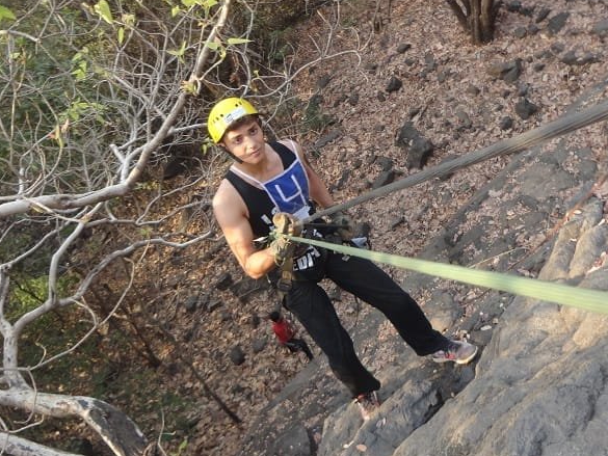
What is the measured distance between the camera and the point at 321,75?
8797mm

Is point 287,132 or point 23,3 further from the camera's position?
point 287,132

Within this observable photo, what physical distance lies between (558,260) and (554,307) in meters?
0.62

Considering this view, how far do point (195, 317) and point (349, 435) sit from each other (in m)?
4.17

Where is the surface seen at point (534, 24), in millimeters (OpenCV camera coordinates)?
(2643, -2330, 6853)

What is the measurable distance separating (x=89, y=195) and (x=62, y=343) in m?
4.20

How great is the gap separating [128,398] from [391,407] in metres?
4.29

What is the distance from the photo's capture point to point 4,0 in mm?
6233

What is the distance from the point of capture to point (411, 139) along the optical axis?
696 cm

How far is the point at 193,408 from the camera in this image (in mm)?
6525

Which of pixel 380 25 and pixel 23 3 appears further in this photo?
pixel 380 25

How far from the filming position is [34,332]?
21.8 ft

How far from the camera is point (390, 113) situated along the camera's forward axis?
24.7 feet

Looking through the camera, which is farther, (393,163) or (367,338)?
(393,163)

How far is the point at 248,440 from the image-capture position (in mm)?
5425

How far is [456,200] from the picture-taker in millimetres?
6089

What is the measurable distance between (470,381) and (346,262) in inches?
37.9

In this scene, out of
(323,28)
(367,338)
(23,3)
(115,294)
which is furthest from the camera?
(323,28)

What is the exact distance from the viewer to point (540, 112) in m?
6.08

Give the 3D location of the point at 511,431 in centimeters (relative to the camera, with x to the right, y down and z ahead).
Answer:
(75, 73, 217)

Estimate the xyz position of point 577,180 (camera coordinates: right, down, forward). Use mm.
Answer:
(2247, -392, 4920)

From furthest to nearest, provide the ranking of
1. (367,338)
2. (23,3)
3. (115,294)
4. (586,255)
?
(115,294) → (23,3) → (367,338) → (586,255)

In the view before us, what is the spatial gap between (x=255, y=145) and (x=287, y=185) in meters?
0.27
